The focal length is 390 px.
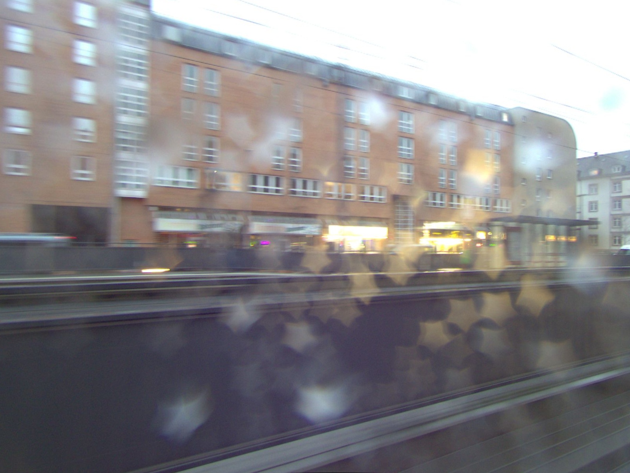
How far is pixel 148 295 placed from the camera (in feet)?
33.9

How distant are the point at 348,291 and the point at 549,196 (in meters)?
52.9

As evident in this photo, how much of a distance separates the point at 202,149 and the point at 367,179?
16.7 m

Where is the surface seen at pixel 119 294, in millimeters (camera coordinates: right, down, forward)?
(-4899, 1390, 10020)

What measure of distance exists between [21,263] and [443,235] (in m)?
40.3

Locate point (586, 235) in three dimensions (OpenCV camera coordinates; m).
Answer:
(53.32, -0.16, 73.14)

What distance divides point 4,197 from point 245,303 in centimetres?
2721

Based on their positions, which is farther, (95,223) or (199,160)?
(95,223)

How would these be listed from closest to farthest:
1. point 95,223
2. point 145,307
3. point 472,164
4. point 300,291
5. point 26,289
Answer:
point 145,307
point 26,289
point 300,291
point 95,223
point 472,164

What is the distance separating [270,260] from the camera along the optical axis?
1550cm

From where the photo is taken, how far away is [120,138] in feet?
102

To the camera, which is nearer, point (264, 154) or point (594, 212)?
point (264, 154)

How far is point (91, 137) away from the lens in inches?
1183

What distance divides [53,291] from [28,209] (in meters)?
24.4

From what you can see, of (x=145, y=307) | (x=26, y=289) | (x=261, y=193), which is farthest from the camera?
(x=261, y=193)

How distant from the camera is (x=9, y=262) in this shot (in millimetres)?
11974

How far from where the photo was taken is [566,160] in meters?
55.3

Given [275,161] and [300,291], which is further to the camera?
[275,161]

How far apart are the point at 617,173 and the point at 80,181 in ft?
274

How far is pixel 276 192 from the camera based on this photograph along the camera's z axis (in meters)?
36.2

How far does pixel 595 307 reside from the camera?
355 cm

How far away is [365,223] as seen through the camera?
131 feet

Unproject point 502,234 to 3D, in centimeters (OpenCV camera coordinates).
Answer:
(1042, -12, 2103)
